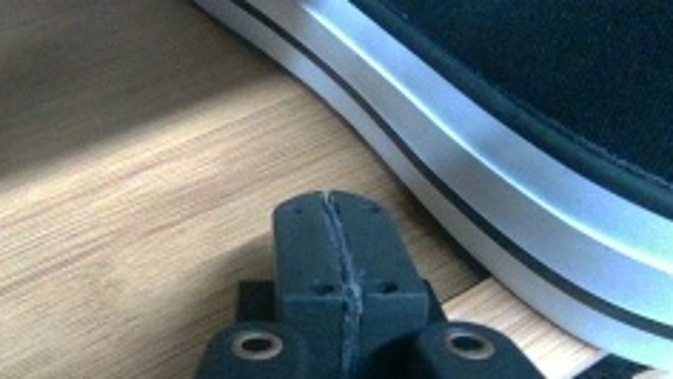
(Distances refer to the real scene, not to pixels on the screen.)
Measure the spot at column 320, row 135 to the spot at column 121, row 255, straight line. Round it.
2 inches
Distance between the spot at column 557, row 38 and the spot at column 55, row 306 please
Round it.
4 inches
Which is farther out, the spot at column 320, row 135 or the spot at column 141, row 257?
The spot at column 320, row 135
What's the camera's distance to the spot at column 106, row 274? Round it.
4 inches
